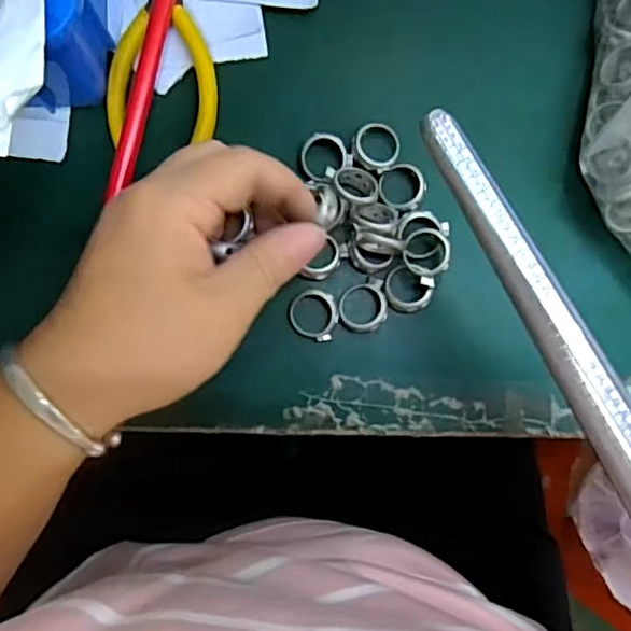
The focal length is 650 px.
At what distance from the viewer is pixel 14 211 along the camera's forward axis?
0.292 m

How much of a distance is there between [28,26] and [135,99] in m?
0.082

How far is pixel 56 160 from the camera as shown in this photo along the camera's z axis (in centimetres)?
29.1

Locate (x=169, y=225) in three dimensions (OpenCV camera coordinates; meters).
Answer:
(-0.047, -0.029, 0.212)

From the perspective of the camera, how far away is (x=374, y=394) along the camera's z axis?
0.293m

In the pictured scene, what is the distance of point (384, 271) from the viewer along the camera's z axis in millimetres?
293

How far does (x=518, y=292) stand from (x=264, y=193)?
0.097 meters

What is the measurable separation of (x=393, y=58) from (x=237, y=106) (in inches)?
2.99

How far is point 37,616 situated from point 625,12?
333mm

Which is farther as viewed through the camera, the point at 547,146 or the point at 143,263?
the point at 547,146

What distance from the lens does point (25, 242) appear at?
29.5 centimetres

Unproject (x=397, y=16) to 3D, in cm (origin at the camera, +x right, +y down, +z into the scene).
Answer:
(3.8, -13.8, 30.3)

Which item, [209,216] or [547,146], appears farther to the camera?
[547,146]

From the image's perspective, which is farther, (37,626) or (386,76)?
(386,76)

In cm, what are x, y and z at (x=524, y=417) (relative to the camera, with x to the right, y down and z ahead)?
(9.4, 4.6, 29.5)

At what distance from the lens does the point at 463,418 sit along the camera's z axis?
0.294 metres

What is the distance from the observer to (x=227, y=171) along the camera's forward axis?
0.744 ft

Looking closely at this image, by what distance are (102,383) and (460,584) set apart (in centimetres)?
24.2

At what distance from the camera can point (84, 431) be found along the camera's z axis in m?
0.216

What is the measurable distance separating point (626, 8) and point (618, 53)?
0.029 m

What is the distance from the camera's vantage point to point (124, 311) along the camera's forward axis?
208 millimetres
